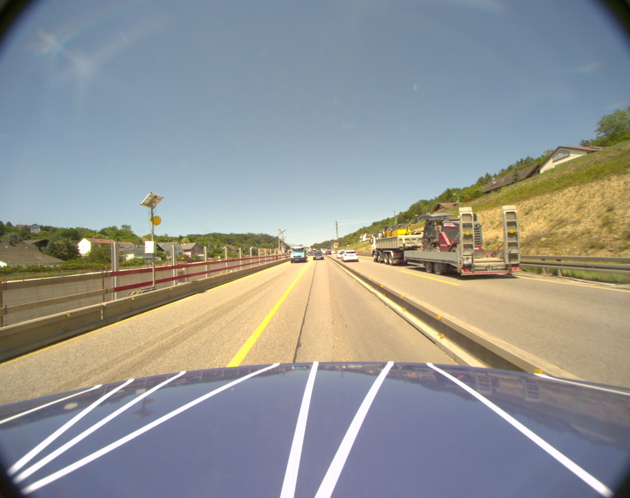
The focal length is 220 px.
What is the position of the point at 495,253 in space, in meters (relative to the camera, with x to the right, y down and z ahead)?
(7.66, 0.10, 9.43)

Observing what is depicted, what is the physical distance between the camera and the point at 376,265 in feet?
68.7

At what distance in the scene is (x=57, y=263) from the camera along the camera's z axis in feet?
155

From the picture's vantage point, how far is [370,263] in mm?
22864

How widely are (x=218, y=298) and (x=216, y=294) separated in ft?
3.63

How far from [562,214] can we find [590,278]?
11.5 m

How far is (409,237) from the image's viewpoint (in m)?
15.9

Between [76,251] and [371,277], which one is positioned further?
[76,251]

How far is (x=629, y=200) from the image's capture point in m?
13.2

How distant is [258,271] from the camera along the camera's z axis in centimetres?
1827

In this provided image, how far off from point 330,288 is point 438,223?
734cm

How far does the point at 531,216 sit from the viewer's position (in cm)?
847

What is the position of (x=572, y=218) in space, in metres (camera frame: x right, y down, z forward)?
(17.58, -2.25, 15.19)

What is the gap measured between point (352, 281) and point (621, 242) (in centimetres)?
1345

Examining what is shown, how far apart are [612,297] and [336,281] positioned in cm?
912

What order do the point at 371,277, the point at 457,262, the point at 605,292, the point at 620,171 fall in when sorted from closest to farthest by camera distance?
the point at 605,292 < the point at 457,262 < the point at 371,277 < the point at 620,171

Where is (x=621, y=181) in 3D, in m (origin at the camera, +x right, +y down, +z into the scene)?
(20.95, -4.78, 15.20)

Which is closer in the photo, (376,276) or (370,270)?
(376,276)

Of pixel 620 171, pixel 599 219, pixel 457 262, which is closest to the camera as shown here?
pixel 457 262

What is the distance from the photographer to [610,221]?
41.5 ft

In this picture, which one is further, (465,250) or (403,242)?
(403,242)

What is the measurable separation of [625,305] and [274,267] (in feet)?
72.0

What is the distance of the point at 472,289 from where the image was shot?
8320 mm
